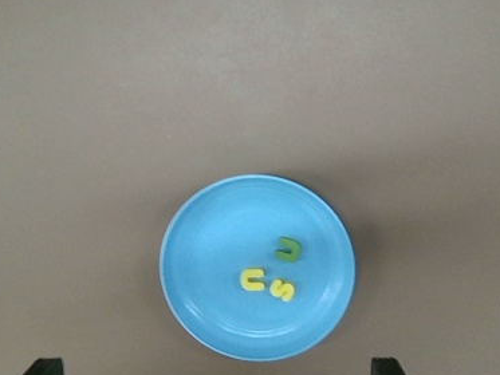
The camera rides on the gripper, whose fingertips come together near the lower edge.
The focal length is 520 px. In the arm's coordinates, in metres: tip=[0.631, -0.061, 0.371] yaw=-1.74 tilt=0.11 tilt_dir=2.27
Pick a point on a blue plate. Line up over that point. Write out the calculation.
Blue plate: at (209, 275)
Where the gripper would land: (267, 175)
Offset right in the image: about -0.063 m
Offset up in the image: about -0.110 m
Image right, in the arm's axes = (cos(yaw), sin(yaw)) = (cos(-1.74), sin(-1.74)) = (-0.168, -0.986)
Image up, in the arm's axes = (-sin(yaw), cos(yaw)) = (0.986, -0.168)
Move = offset right * image right + offset up * image up = -0.063 * (-0.168, -0.986) + (-0.110) * (0.986, -0.168) = (-0.098, 0.081) m
New position = tip + move = (0.631, -0.061) + (-0.098, 0.081) = (0.533, 0.020) m
Distance to move = sqrt((-0.098)^2 + 0.081^2) = 0.127 m
Lined up before moving (within 0.02 m)? 0.127 >= 0.02, so no
